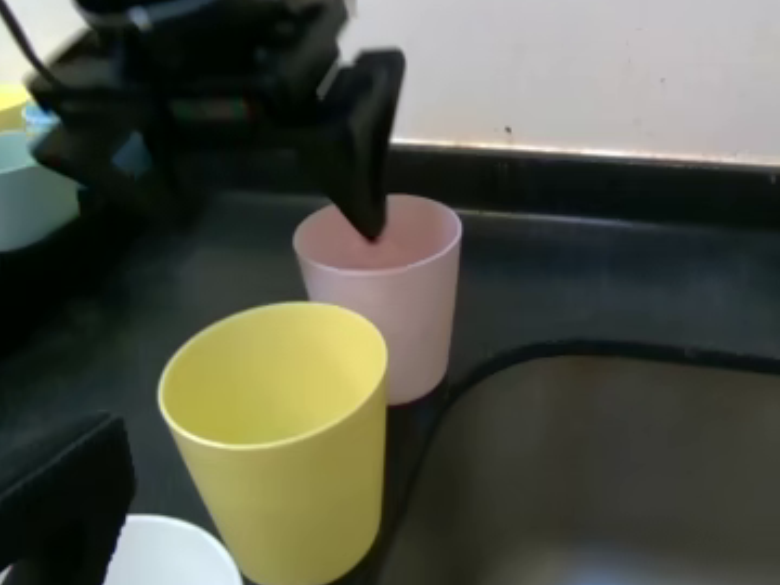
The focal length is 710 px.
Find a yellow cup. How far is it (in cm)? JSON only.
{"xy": [271, 384], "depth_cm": 28.0}
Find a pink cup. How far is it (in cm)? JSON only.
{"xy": [386, 278], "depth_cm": 30.1}
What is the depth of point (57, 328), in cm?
40.5
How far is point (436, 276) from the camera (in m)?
0.313
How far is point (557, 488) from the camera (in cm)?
29.3
